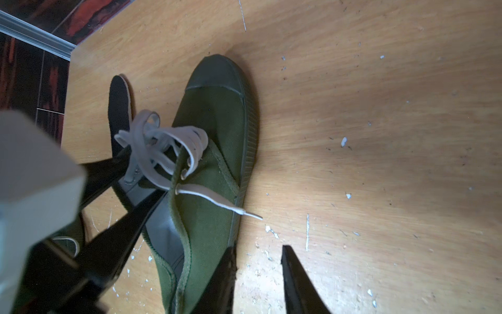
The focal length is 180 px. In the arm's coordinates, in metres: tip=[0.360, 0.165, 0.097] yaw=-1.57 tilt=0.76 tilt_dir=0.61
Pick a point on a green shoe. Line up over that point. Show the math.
Green shoe: pixel (192, 225)
Going straight down, the gripper lands at: (296, 223)
Gap right in the picture ~ -0.087 m
Gap up in the picture ~ -0.002 m
Picture right, in the arm's axes = (cos(yaw), sin(yaw)) = (cos(-1.57), sin(-1.57)) = (0.001, -1.000)
Picture up, in the arm's axes = (-sin(yaw), cos(yaw)) = (1.000, 0.001)
Move = gap right * picture right + gap up * picture up = -0.087 * (0.001, -1.000) + (-0.002) * (1.000, 0.001) = (-0.002, 0.087) m
Goal = tip + move = (0.360, 0.165) + (-0.002, 0.087) = (0.358, 0.252) m
Length of the move = sqrt((-0.002)**2 + 0.087**2) = 0.087 m
Already lined up (within 0.02 m)? 0.087 >= 0.02, so no
